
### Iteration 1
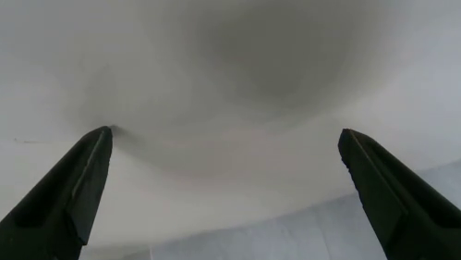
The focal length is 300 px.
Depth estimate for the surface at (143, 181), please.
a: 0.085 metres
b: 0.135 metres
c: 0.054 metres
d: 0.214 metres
d
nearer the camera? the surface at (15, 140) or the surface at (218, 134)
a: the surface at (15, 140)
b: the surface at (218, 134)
a
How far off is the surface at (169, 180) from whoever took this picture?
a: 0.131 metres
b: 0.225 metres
b
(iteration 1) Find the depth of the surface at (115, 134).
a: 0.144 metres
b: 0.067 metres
a
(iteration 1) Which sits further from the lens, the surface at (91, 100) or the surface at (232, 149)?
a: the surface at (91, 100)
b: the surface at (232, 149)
b

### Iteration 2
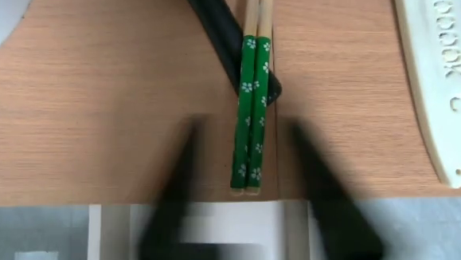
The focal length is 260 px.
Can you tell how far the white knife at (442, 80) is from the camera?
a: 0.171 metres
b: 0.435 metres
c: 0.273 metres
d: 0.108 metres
a
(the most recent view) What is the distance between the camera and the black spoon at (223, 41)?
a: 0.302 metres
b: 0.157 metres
b

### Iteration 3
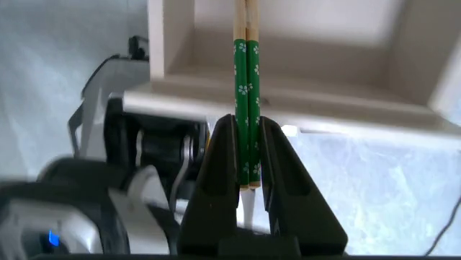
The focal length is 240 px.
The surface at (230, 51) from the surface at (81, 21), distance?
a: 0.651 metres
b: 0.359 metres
a
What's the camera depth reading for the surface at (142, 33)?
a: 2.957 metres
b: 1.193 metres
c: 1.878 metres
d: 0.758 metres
d

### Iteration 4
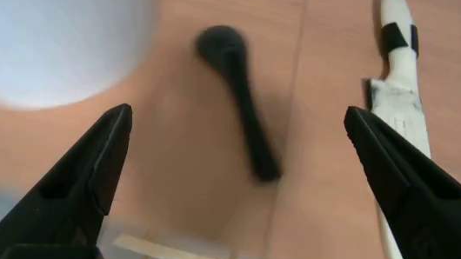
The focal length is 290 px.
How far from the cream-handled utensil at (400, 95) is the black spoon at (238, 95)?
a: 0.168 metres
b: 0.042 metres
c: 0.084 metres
a
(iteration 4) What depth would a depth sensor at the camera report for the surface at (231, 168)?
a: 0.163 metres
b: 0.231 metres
b
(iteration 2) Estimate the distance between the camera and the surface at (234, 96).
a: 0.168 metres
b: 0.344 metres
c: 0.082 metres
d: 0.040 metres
a
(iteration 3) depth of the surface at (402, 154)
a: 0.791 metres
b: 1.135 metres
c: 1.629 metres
a
